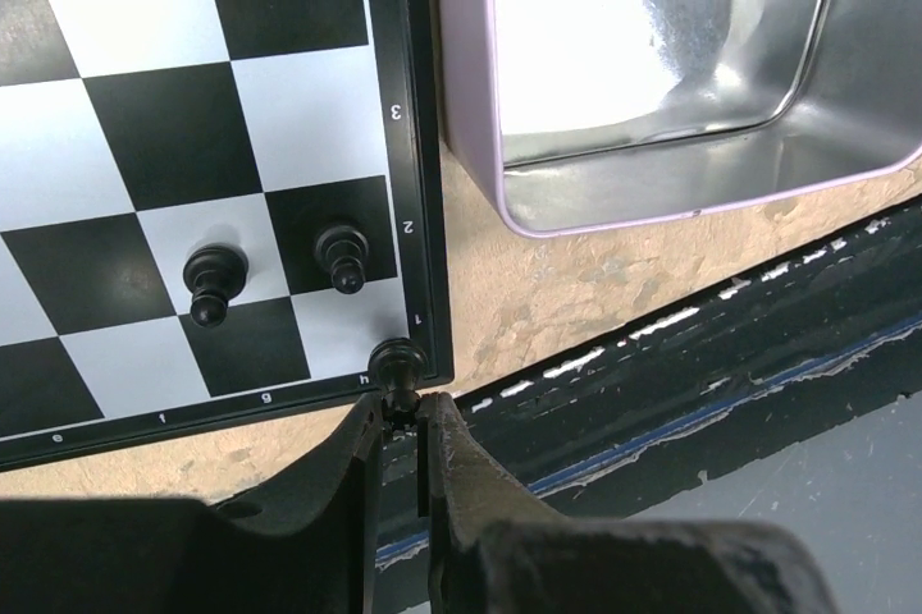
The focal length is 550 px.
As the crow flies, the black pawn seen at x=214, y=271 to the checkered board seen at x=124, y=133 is 0.04 metres.
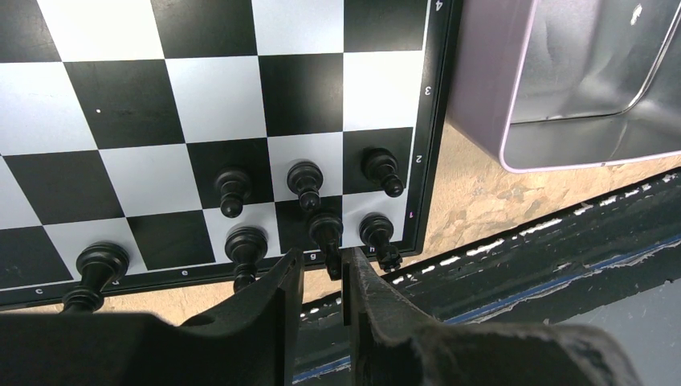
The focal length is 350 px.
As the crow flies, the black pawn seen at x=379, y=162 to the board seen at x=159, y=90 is 0.09 metres.
